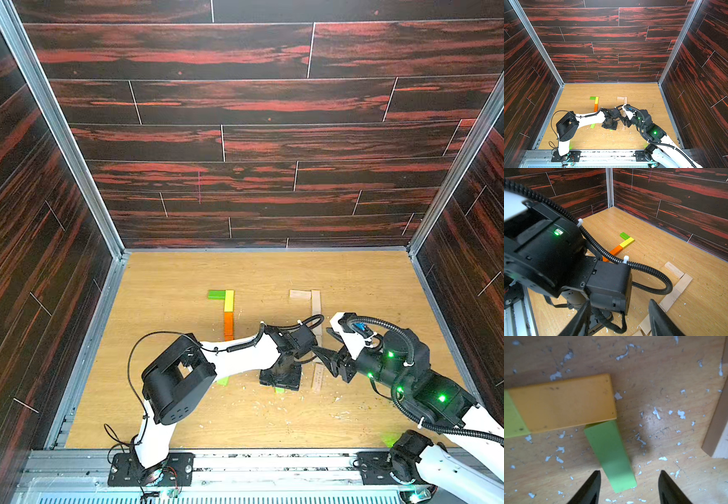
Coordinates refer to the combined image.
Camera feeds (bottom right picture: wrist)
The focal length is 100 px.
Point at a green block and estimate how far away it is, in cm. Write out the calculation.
Location: (611, 455)
Edge pixels: (598, 460), (626, 450)
Apparent size = sqrt((626 - 598)^2 + (460 - 450)^2) = 30 px
Real size: about 2.5 cm
Depth = focal length * real size / apparent size = 100 * 2.5 / 30 = 8.3 cm
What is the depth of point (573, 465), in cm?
9.9
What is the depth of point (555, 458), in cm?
9.3
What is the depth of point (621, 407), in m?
0.084
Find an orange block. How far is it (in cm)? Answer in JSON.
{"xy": [563, 403], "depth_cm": 6.6}
